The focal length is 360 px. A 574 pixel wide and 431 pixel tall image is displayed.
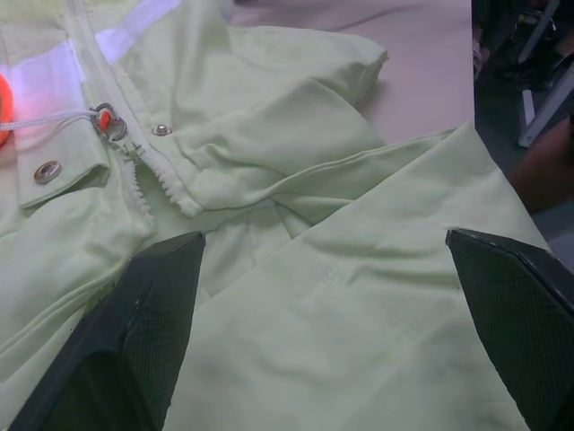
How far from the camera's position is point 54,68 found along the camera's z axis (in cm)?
22.5

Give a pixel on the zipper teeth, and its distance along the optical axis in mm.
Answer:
[169,186], 148 mm

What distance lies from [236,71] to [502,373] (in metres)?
0.20

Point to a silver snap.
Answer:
(47, 171)

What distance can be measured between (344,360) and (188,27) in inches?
9.08

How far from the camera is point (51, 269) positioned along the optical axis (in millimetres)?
117

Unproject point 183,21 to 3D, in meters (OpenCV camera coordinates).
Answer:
(-0.073, -0.137, 0.246)

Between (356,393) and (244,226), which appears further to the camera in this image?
(244,226)

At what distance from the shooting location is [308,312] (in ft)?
0.41

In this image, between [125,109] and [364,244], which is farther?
[125,109]

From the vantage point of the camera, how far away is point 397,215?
5.77 inches

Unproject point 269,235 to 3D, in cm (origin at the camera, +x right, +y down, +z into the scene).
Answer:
(-0.7, 0.8, 15.0)

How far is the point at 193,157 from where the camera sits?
0.16 m

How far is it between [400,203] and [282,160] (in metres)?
0.05

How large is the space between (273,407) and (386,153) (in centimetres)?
11.7

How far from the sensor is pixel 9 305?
0.11 m

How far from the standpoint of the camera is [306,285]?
13.2cm

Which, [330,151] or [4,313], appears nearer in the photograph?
[4,313]

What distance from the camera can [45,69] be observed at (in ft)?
0.74
